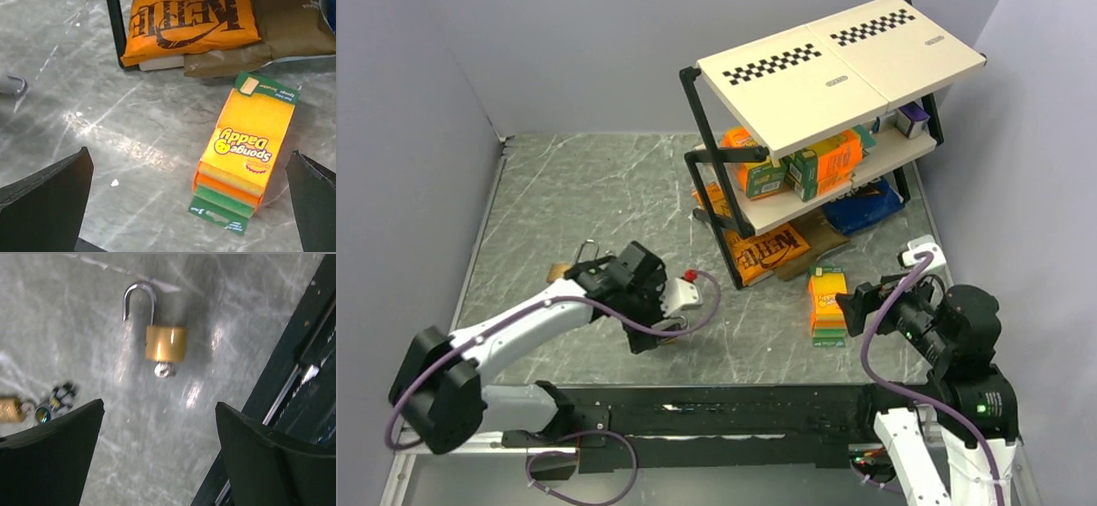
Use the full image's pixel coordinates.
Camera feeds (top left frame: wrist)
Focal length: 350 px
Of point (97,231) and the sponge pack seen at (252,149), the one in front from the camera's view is the sponge pack seen at (252,149).
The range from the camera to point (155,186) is 42.4 cm.
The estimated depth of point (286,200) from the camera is 39.6 cm.
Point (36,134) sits 46.9 cm from the camera.
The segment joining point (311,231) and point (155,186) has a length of 31.9 cm.
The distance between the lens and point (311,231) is 11.4 cm.
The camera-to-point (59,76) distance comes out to 49.4 cm.
